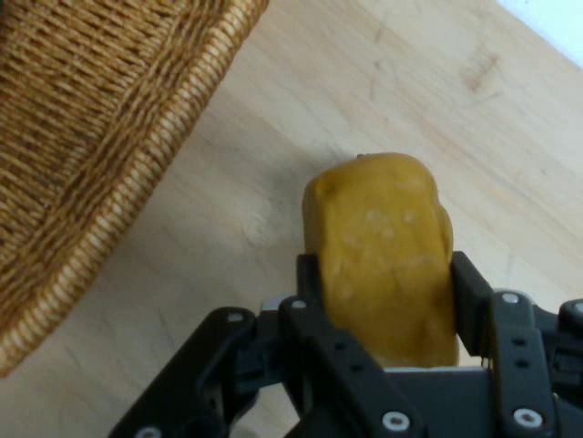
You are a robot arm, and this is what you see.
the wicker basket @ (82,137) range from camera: 23.6 cm
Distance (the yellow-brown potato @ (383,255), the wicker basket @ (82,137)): 14.0 cm
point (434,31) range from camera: 26.8 cm
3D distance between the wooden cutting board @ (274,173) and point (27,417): 14.2 cm
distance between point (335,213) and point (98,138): 11.5 cm
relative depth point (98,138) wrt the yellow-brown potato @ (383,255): 6.0 cm
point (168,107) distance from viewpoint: 16.9 cm
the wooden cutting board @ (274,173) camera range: 24.8 cm
